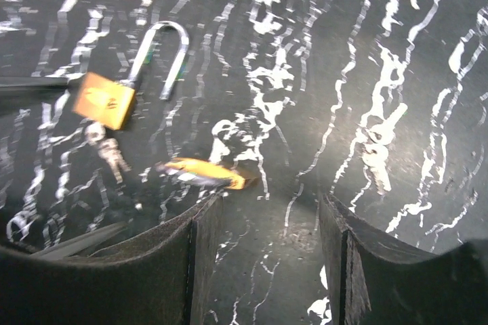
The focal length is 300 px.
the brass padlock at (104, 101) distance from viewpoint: 30.5 centimetres
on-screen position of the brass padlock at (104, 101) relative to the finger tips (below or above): Above
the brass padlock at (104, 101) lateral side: Left
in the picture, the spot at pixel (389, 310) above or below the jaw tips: Below
